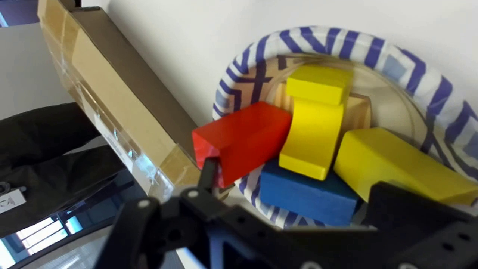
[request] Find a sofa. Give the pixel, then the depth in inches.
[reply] sofa not found
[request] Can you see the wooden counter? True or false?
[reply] false
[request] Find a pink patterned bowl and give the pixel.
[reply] pink patterned bowl not visible
[request] At which pixel can you see a patterned bowl, and how far away, in inches?
[reply] 336,43, 4.7 inches
[request] Would you mind estimating how wide the red block is, in inches?
[reply] about 1.6 inches
[request] Locate a yellow block with one point.
[reply] 392,161
